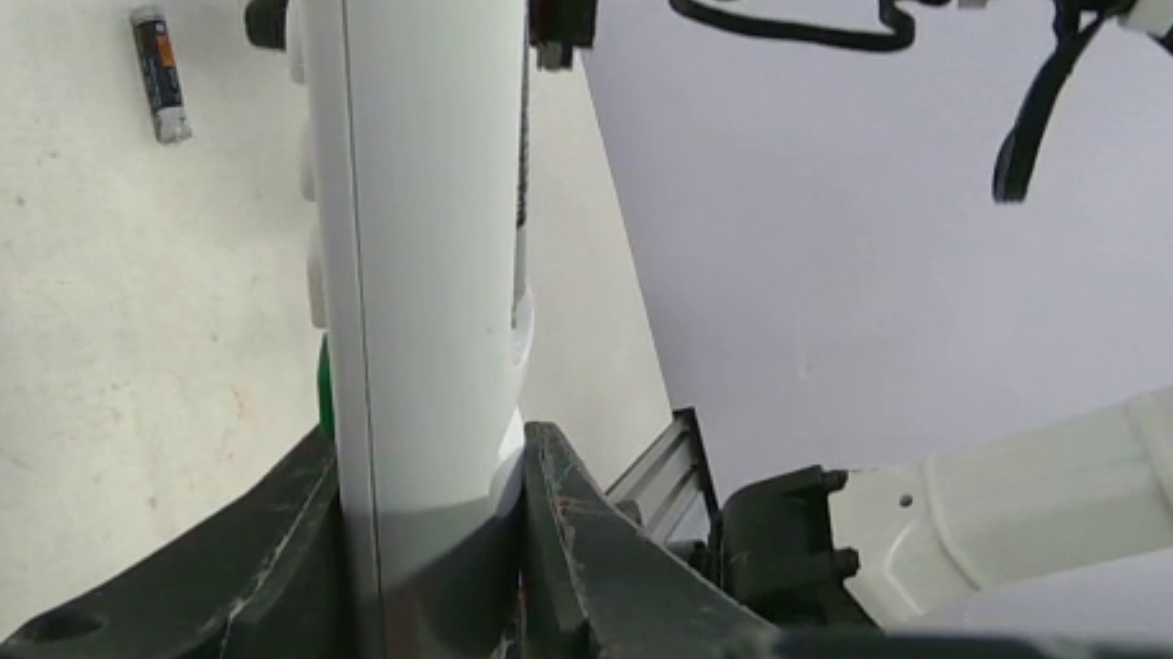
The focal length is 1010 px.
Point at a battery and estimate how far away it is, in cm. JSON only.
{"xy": [162, 83], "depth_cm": 31.7}
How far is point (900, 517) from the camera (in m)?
0.462
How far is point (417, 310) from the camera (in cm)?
9.1
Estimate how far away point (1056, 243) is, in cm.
71.0
